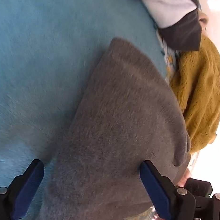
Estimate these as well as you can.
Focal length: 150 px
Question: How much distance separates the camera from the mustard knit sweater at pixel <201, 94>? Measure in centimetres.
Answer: I'd estimate 29.8 centimetres.

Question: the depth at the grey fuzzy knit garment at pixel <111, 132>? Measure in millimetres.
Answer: The depth is 111 millimetres.

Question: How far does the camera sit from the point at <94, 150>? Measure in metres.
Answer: 0.107 metres or so.

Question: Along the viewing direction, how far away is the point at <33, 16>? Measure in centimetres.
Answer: It's 8.1 centimetres away.

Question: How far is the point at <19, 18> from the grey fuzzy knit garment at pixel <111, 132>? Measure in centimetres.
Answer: About 11.3 centimetres.

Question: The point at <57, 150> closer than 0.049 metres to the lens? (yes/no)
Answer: No.

